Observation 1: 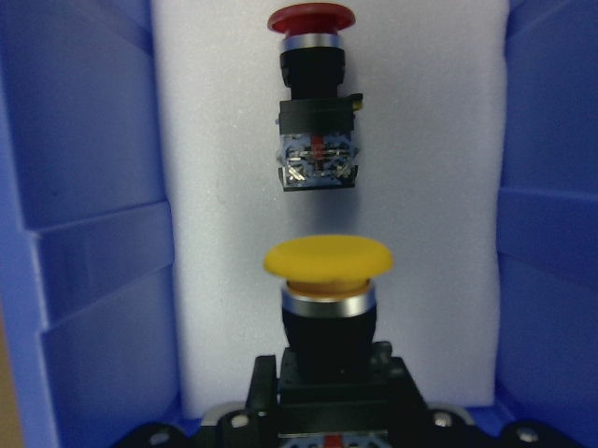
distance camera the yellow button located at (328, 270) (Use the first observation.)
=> Somewhere near 125 mm.
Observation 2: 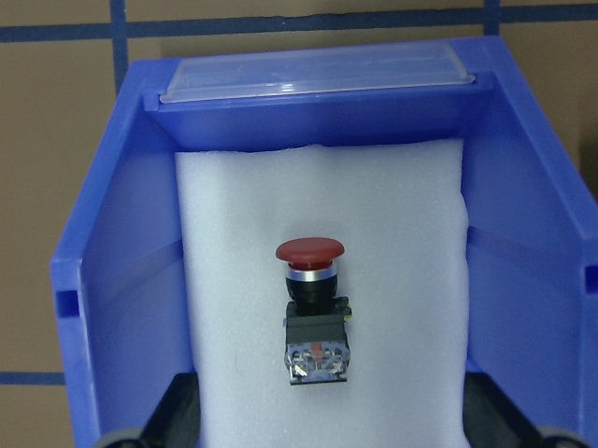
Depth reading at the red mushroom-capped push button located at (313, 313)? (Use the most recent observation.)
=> 240 mm.
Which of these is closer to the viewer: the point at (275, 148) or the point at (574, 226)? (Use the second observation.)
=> The point at (574, 226).
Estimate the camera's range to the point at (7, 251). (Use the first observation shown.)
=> That's 121 mm.
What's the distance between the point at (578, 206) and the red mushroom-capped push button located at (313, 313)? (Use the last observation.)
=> It's about 137 mm.
